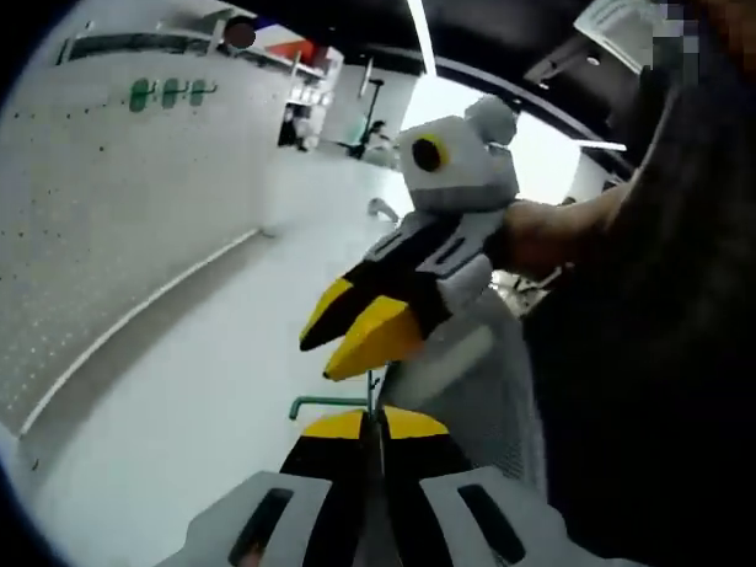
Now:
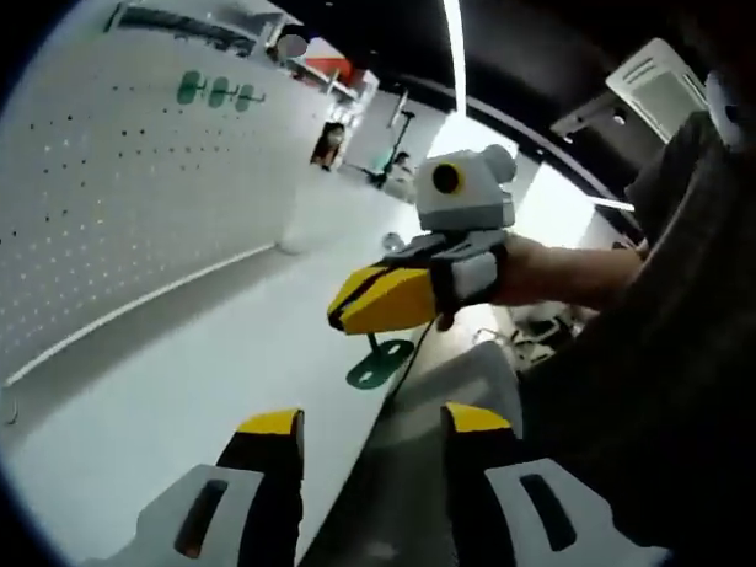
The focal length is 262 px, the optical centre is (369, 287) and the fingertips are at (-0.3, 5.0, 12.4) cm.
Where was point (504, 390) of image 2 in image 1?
[508, 336]
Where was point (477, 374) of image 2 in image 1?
[480, 324]
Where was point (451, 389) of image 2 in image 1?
[456, 343]
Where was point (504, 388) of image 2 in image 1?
[508, 334]
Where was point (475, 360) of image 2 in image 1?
[476, 310]
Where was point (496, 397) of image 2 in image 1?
[499, 344]
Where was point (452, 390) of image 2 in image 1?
[458, 344]
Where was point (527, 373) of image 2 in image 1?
[532, 315]
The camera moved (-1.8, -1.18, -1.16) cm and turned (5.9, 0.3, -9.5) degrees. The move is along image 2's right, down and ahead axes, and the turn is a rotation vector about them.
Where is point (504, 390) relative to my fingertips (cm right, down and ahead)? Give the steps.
Match in image 1: (508, 336)
Lens distortion: too large to triangulate
Estimated depth ≈ 24.4 cm
Right of the camera ≈ 14.9 cm
Down from the camera ≈ 11.4 cm
Offset = (right, down, depth) - fingertips = (14.9, 11.4, 24.4) - (-0.3, 5.0, 12.4) = (15.2, 6.4, 12.0) cm
Between the fingers? no
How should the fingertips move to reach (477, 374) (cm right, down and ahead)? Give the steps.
Match in image 1: (480, 324)
Lens distortion: small
With the camera's turn undone = (480, 324) rotated by (-5.9, -0.3, 9.5) degrees = (471, 370)
Shift in x = 471 - 477 = -6 px, too small to triangulate
Estimated depth ≈ 29.1 cm
Right of the camera ≈ 13.4 cm
Down from the camera ≈ 10.8 cm
Offset = (right, down, depth) - fingertips = (13.4, 10.8, 29.1) - (-0.3, 5.0, 12.4) = (13.7, 5.8, 16.7) cm
Between the fingers? no
